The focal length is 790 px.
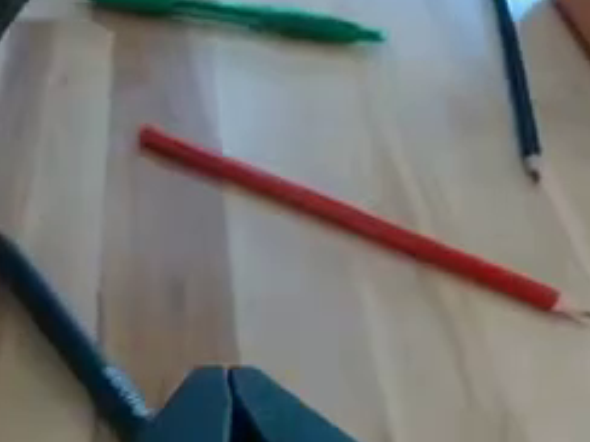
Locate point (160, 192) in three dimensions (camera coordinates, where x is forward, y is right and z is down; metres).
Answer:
(0.277, -0.049, -0.010)

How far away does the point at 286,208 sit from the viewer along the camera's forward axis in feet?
0.947

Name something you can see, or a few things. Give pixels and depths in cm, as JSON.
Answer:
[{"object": "black pen", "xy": [66, 334], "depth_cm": 21.7}]

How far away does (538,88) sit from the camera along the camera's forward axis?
1.285 ft

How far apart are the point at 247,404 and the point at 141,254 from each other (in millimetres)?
171

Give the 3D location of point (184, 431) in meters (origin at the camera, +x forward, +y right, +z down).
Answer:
(0.081, -0.012, 0.022)

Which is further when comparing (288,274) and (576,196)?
(576,196)

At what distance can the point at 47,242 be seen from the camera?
246 millimetres

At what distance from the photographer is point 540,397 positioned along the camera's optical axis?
259 millimetres

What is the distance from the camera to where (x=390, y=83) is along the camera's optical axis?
0.365 meters

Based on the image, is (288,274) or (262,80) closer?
(288,274)

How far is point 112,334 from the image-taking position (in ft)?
0.751

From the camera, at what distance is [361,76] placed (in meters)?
0.362

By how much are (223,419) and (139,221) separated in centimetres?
18.7

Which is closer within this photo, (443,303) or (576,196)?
(443,303)

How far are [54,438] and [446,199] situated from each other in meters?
0.180

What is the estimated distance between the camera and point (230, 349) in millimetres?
238

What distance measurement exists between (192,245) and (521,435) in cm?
11.8
